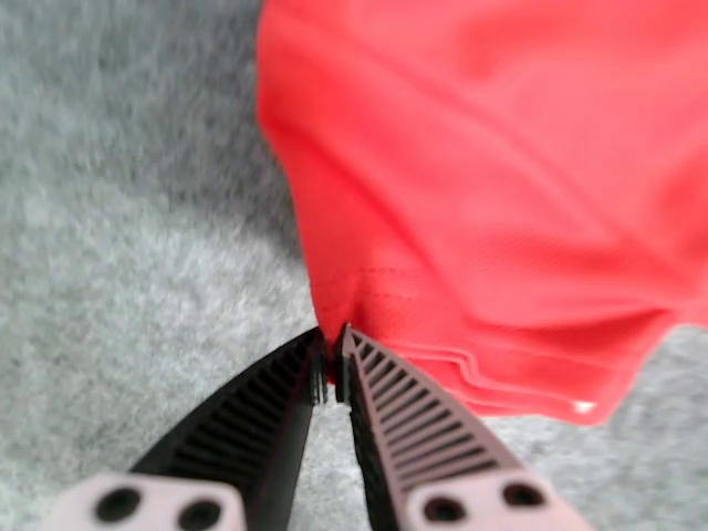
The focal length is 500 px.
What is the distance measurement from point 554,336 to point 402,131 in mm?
75

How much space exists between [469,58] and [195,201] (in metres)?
0.087

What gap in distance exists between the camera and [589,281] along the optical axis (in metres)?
0.143

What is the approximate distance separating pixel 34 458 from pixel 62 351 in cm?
4.1

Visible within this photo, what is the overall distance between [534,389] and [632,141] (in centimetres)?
7.6

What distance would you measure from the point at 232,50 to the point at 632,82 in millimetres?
109

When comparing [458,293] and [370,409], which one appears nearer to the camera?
[370,409]

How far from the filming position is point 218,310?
15.5 centimetres

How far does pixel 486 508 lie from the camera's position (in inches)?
2.76

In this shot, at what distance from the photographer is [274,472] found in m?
0.087

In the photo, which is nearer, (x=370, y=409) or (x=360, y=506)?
(x=370, y=409)

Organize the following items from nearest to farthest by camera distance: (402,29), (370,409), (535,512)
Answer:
1. (535,512)
2. (370,409)
3. (402,29)

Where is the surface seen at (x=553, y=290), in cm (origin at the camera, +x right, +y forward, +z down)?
(5.9, 14.4, 0.9)

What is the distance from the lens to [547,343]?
0.491 ft

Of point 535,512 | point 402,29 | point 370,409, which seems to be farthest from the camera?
point 402,29

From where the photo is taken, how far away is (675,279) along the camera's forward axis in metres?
0.144

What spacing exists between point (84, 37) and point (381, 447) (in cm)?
13.1

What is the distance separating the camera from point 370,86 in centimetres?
13.6

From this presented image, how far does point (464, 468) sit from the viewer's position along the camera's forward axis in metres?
0.081

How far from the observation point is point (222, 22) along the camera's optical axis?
13.7cm

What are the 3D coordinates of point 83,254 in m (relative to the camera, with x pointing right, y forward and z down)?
(-0.079, 0.152, -0.002)

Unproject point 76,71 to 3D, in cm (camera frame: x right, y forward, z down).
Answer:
(-7.4, 14.0, -5.2)
